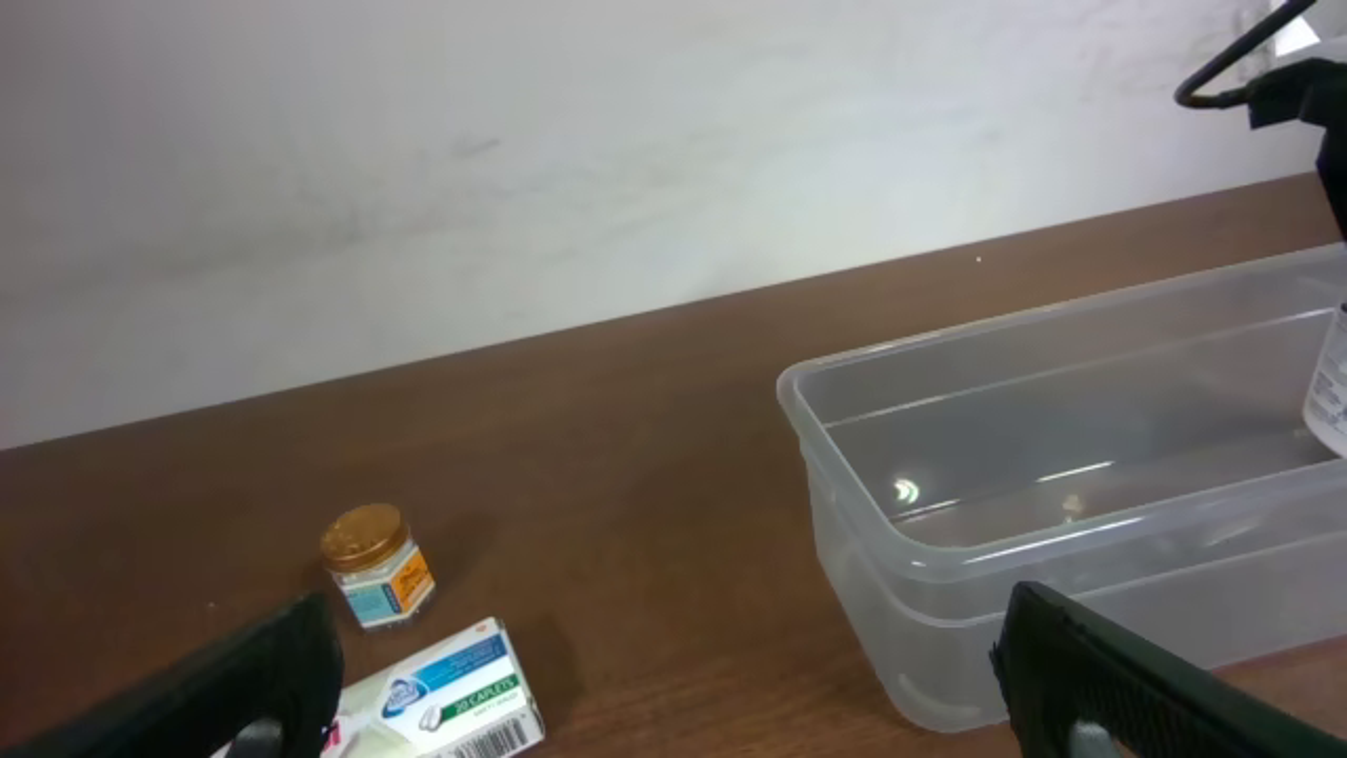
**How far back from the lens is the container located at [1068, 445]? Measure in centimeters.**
About 34.5 cm.

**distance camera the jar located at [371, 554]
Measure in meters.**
About 0.313 m.

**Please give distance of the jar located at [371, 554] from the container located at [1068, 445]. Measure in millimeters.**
About 344 mm.

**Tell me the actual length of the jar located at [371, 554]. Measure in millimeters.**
About 59 mm.

